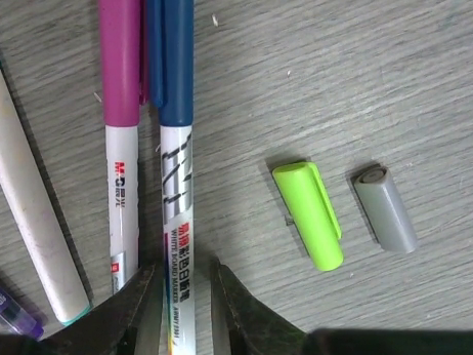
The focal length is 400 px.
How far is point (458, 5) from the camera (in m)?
0.121
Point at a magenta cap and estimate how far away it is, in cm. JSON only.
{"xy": [119, 46], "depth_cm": 11.1}
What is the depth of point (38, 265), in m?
0.138
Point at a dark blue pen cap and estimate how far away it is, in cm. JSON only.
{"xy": [170, 52], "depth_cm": 10.9}
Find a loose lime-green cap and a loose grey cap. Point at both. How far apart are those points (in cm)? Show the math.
Loose lime-green cap: at (310, 213), depth ≈ 13.4 cm
Loose grey cap: at (385, 209), depth ≈ 13.4 cm
Gap across the image ≈ 2.6 cm
Depth gap = 13.4 - 13.4 = 0.0 cm
Straight-line distance = √(gap across the image² + depth gap²) = √(2.6² + 0.0²) = 2.6 cm
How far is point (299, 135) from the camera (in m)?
0.134
